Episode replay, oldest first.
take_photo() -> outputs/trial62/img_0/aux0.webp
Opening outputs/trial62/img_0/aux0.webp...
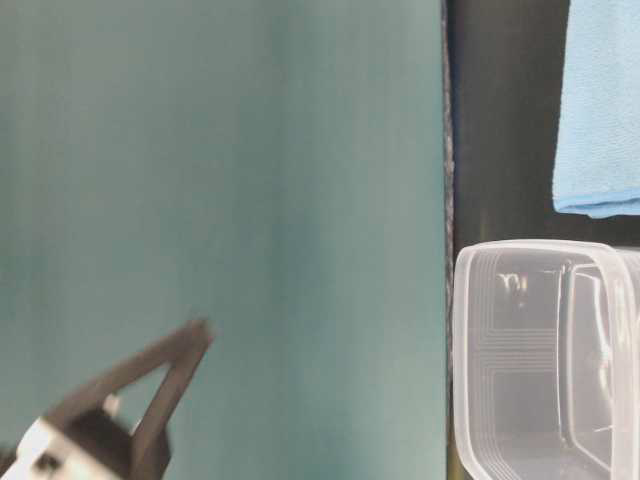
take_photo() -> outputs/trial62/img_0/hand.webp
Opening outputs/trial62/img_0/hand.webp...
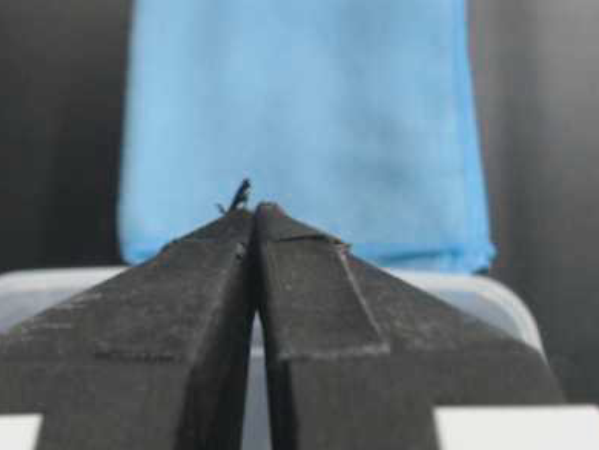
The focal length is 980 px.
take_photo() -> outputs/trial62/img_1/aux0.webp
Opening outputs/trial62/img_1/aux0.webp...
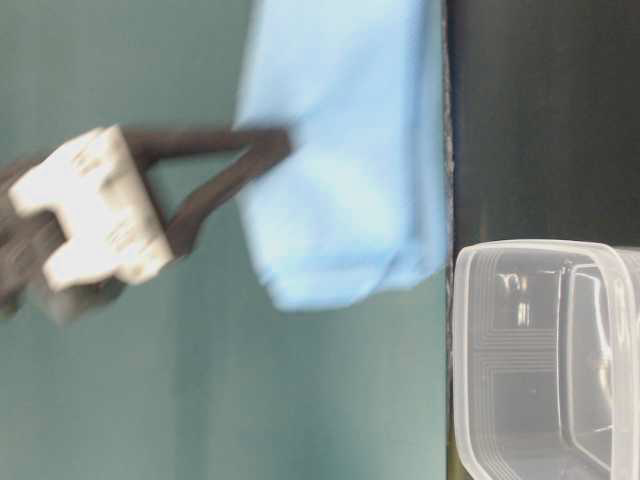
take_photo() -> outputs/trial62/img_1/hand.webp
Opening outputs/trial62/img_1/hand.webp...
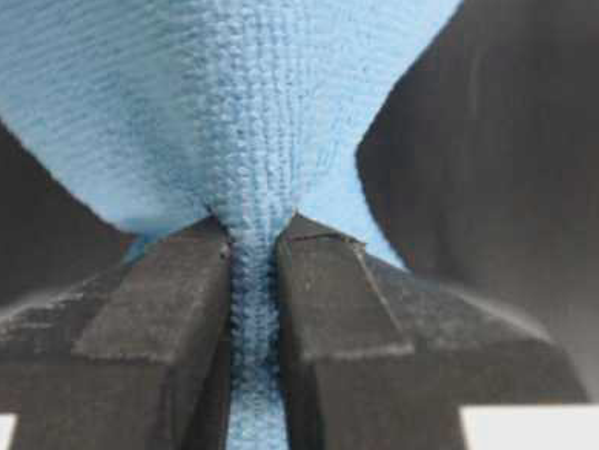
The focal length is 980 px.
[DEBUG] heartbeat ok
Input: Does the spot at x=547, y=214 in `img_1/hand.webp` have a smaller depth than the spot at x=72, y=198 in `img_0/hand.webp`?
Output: yes
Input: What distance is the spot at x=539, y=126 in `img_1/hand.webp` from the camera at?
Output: approx. 13.9 inches
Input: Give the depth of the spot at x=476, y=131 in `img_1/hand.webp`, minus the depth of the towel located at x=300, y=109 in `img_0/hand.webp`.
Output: -3.0 inches
